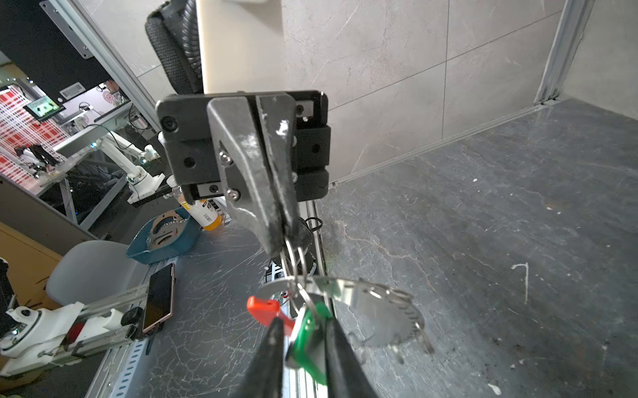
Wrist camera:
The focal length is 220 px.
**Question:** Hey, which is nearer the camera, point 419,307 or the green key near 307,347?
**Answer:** green key near 307,347

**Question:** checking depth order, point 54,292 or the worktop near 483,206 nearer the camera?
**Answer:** worktop near 483,206

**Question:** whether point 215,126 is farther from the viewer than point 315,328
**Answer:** Yes.

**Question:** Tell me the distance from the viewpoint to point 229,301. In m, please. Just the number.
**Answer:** 0.530

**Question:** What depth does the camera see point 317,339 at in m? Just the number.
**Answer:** 0.084

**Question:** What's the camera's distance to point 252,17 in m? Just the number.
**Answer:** 0.119

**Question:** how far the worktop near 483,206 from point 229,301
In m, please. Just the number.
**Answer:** 0.593

